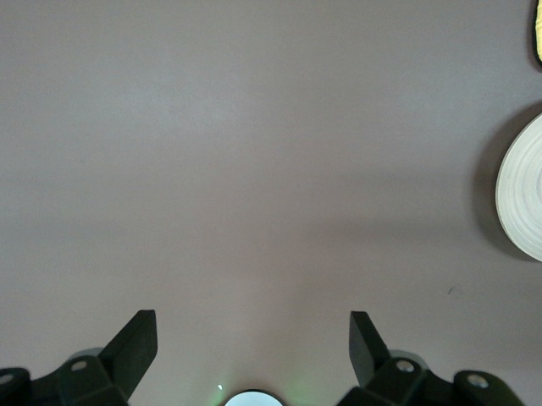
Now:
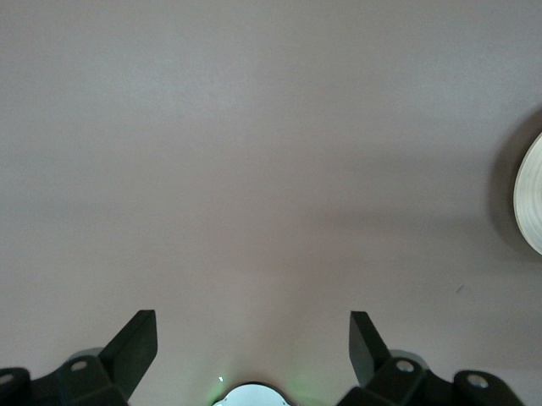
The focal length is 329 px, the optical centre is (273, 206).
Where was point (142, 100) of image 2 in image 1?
[141, 115]
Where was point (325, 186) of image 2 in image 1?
[316, 193]
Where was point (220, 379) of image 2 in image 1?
[219, 387]
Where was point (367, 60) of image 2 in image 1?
[351, 73]
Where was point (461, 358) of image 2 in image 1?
[457, 359]
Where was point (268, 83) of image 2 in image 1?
[258, 97]
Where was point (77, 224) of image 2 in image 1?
[79, 235]
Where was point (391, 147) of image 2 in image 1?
[377, 154]
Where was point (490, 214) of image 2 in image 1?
[476, 216]
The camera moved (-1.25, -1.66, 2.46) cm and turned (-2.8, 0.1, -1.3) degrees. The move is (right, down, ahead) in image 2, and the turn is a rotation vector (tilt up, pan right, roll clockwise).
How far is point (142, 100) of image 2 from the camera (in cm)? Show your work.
In image 1: (141, 115)
Lens distortion: small
Without the rotation = (141, 115) rotated by (2.8, -0.1, 1.3) degrees = (141, 94)
Shift in y = 94 − 100 = -6 px, too small to triangulate
Depth by eye ≈ 55.9 cm
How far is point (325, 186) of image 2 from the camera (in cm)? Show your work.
In image 1: (316, 193)
Lens distortion: small
Without the rotation = (316, 193) rotated by (2.8, -0.1, 1.3) degrees = (316, 178)
Shift in x = 316 − 325 = -9 px, too small to triangulate
Depth by eye ≈ 58.0 cm
